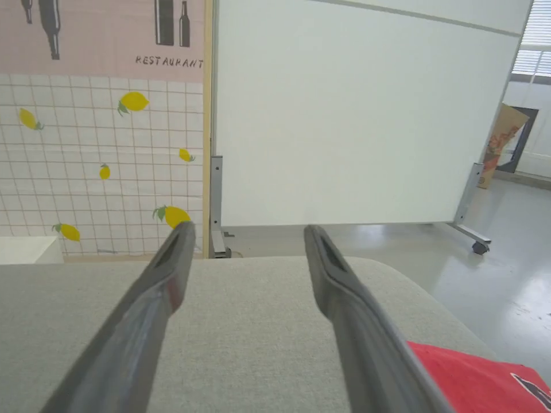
Comparing the garment near x=474, y=379 and the spot at pixel x=23, y=38, the more distant object is the spot at pixel x=23, y=38.
The range from the camera to the white partition panel near x=360, y=115 is 109.0 cm.
The distance between the lens and the spot at pixel x=507, y=269 is 123.5 cm.
The camera sees the spot at pixel x=268, y=110 at a depth of 99.9 cm.
Out of the spot at pixel x=93, y=259 and the spot at pixel x=388, y=285, the one further from the camera is the spot at pixel x=93, y=259.
For the spot at pixel x=175, y=208 versus the spot at pixel x=431, y=69, closer to the camera is the spot at pixel x=175, y=208.
